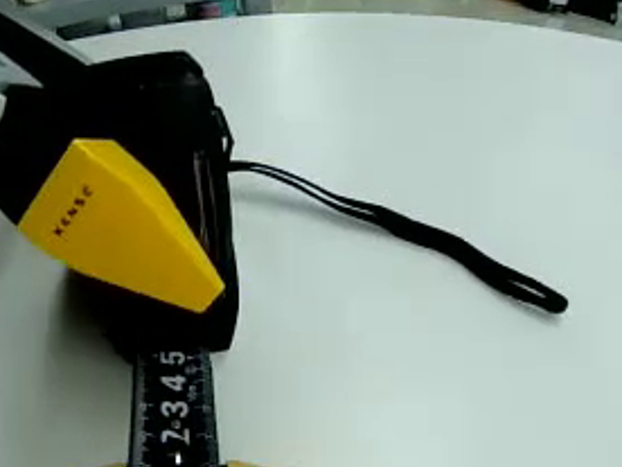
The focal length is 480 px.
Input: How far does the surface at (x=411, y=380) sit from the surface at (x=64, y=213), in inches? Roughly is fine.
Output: 5 in
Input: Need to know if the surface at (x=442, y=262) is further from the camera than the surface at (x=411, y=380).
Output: yes
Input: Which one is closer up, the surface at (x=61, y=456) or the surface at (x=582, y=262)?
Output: the surface at (x=61, y=456)
